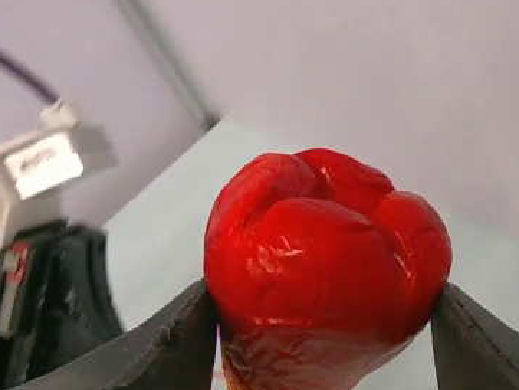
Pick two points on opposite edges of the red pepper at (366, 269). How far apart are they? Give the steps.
Actual size ≈ 5.5 cm
Edge pixels: (214, 301), (450, 252)
Size in the image = √((450 − 214)² + (301 − 252)²) = 241 px
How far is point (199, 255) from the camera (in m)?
0.738
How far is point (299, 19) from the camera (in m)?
0.554
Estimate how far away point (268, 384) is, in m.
0.137
